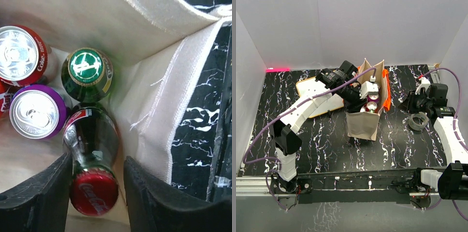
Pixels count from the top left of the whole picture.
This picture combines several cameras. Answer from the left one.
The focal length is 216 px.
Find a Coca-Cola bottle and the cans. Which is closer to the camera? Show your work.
Coca-Cola bottle: at (92, 137), depth ≈ 16.0 cm
Cans: at (36, 112), depth ≈ 23.5 cm
Compare the depths: 16.0 < 23.5
Closer: Coca-Cola bottle
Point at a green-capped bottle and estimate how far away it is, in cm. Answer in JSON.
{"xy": [87, 68], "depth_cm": 16.0}
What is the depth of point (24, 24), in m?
0.279
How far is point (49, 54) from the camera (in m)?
0.277
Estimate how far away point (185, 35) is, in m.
0.125
